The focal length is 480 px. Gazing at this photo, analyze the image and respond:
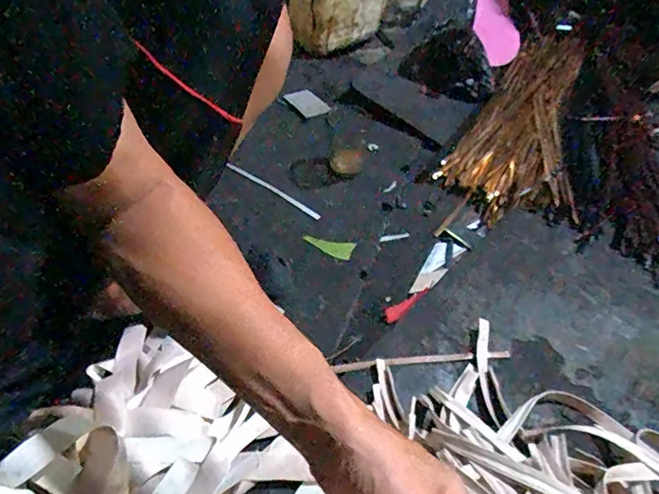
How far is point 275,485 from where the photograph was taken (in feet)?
1.615

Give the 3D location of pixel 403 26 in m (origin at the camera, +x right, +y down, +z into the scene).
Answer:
(0.162, -0.484, 1.053)

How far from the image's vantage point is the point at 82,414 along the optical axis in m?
0.475

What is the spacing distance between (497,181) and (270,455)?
522 millimetres

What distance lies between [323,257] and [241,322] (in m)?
0.356

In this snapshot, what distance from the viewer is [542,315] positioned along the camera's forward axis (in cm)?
61.1

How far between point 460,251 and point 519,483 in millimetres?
350

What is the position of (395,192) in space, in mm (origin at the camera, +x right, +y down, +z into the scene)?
(105, -87, 762)

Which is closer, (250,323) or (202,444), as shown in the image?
(250,323)

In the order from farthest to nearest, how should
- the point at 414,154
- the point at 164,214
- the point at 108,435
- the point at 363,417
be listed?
the point at 414,154 → the point at 108,435 → the point at 164,214 → the point at 363,417

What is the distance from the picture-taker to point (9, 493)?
0.411 meters

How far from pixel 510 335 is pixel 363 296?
190mm

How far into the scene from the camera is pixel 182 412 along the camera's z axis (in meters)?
0.519

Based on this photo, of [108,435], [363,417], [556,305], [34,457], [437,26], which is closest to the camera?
[363,417]

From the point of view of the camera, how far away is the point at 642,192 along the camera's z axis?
0.772 m

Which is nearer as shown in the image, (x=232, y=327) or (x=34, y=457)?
(x=232, y=327)

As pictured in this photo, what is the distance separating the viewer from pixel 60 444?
44.3cm

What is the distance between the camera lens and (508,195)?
749mm

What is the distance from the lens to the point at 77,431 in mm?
458

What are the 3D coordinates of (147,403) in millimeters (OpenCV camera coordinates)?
(-194, 167, 513)

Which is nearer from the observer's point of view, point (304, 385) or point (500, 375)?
point (304, 385)

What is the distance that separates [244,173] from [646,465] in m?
0.607

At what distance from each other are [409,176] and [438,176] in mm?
48
